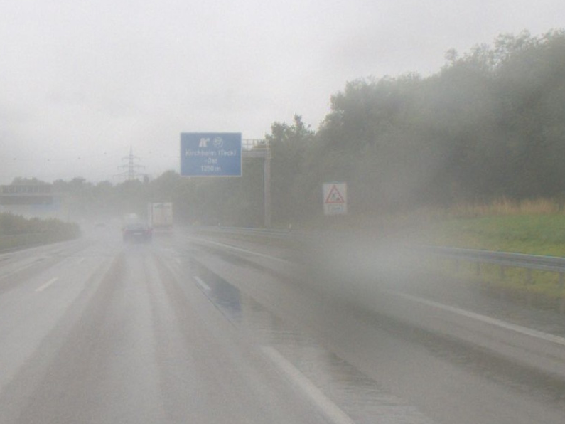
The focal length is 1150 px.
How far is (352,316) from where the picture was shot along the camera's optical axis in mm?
60397

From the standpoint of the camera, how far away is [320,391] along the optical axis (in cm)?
6006

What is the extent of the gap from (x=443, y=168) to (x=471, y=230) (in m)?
11.9

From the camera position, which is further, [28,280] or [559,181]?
[559,181]

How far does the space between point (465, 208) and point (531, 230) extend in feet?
58.4

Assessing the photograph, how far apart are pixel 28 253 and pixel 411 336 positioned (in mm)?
21391

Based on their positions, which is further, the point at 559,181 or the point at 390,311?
the point at 559,181

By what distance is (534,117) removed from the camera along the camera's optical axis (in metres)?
69.2

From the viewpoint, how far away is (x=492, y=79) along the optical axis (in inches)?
2910

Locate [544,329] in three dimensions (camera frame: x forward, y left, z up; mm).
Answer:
(16592, -3669, -1579)

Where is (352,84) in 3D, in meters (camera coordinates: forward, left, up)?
(60.34, -3.60, 6.34)

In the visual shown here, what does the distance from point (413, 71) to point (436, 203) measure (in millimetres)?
6596

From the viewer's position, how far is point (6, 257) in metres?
62.9

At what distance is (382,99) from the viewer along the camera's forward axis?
60.3 meters

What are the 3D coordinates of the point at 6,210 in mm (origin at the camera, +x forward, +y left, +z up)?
(63069, 15432, 66)

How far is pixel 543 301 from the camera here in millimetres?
23746

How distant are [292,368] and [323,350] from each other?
1.83m

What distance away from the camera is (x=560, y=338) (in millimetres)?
15401

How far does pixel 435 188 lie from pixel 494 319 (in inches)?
1671

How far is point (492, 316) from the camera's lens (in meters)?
18.9
